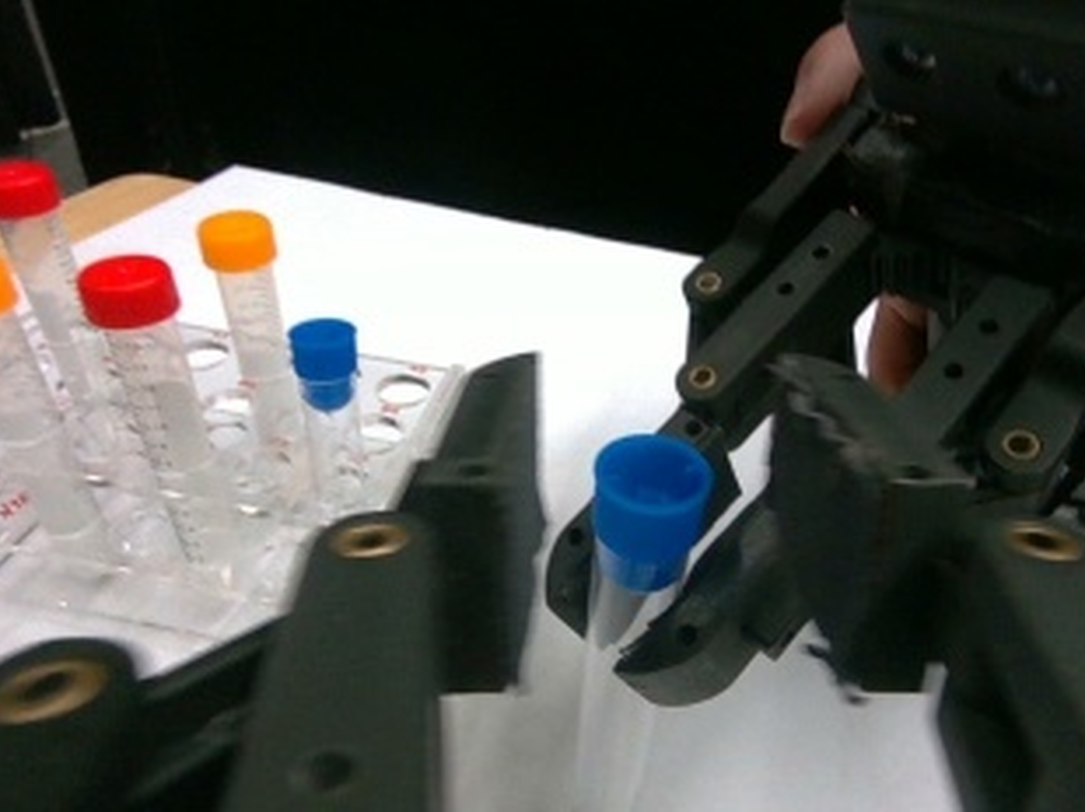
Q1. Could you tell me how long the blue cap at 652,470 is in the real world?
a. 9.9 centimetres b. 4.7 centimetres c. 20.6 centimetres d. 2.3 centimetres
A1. d

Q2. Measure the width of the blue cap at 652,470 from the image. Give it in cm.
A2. 1.5 centimetres

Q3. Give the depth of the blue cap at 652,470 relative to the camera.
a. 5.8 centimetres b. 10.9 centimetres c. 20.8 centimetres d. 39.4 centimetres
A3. b

